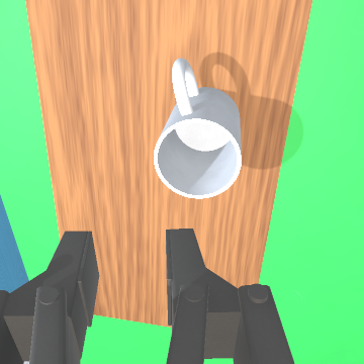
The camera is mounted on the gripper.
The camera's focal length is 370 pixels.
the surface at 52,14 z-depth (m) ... 0.331
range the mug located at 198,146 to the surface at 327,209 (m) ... 0.148
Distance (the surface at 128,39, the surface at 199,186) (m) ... 0.150
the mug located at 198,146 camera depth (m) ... 0.370
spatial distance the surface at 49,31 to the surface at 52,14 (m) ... 0.015
